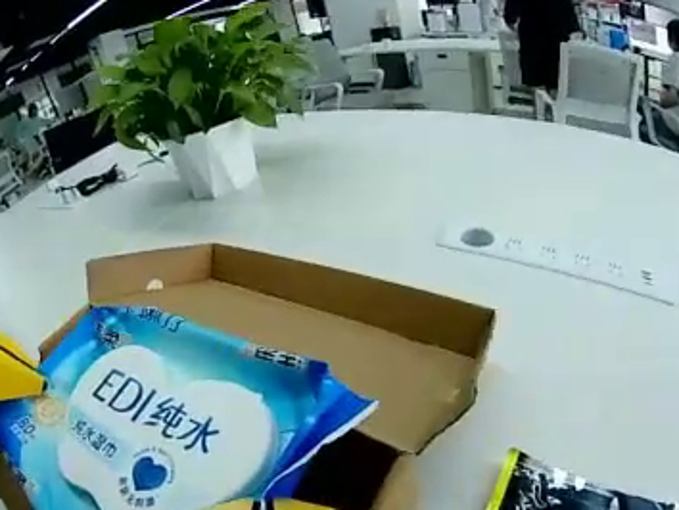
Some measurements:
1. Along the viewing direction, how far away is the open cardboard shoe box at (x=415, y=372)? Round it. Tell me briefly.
Estimated at 25 centimetres.
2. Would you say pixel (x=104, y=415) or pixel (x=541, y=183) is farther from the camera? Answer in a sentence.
I think pixel (x=541, y=183).
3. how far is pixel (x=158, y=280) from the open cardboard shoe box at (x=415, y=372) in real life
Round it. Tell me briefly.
Looks like 26 centimetres.
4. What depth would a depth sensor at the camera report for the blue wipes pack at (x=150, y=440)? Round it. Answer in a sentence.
I'd estimate 13 centimetres.
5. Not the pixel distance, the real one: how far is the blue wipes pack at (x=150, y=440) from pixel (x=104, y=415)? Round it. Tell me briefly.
Best guess: 3 centimetres.
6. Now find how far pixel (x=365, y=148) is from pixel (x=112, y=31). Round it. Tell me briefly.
Approximately 676 centimetres.
